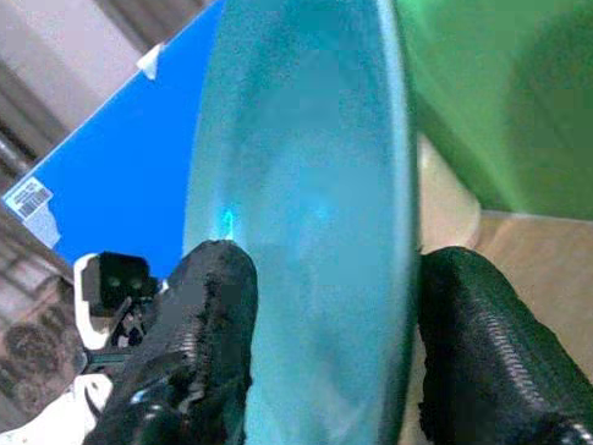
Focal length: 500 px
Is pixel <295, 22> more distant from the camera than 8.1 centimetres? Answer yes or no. yes
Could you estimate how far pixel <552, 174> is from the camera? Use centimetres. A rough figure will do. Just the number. 34
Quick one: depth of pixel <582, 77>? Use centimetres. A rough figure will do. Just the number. 26
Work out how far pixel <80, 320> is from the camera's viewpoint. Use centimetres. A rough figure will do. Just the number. 34
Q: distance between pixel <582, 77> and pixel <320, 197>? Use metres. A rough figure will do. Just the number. 0.20
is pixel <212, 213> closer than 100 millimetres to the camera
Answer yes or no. no
